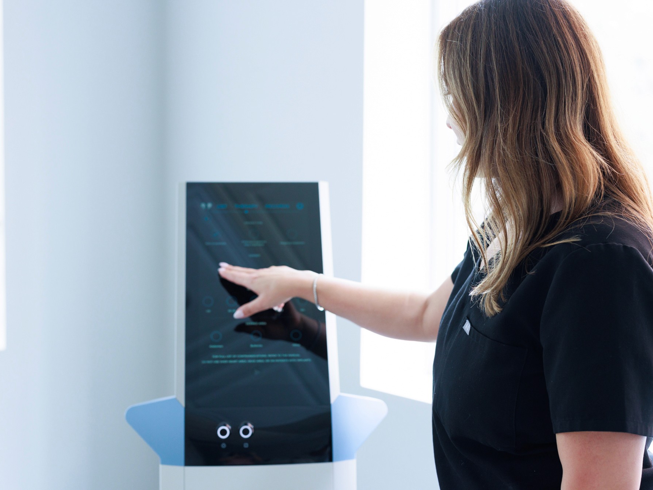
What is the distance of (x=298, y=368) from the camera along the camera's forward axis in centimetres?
112

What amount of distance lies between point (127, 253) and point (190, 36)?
2.98ft

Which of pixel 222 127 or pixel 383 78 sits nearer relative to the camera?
pixel 383 78

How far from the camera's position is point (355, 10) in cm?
169

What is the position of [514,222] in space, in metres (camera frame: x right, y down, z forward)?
(0.26, -0.03, 0.73)

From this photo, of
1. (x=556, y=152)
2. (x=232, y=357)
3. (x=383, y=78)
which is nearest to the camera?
(x=556, y=152)

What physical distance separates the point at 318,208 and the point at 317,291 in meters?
0.18

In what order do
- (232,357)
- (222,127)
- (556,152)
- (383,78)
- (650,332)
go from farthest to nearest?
1. (222,127)
2. (383,78)
3. (232,357)
4. (556,152)
5. (650,332)

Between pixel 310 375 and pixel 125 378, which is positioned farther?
pixel 125 378

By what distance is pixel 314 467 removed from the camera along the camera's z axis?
1086 millimetres

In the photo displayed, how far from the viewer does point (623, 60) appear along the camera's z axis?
142 centimetres

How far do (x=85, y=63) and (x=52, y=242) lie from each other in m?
0.65

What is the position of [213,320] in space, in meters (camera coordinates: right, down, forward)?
(-0.23, 0.16, 1.13)

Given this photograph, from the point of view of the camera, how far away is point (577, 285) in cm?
61

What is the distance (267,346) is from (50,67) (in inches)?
53.8

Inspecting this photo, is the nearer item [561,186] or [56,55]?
[561,186]

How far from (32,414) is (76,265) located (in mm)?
512

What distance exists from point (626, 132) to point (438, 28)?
1.19 metres

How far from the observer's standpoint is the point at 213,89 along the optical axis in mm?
2150

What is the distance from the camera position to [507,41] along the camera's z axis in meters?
0.75

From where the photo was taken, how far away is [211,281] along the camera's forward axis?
44.9 inches

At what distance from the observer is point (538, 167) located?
72cm

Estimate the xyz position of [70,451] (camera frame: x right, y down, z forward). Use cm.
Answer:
(-91, 73, 196)
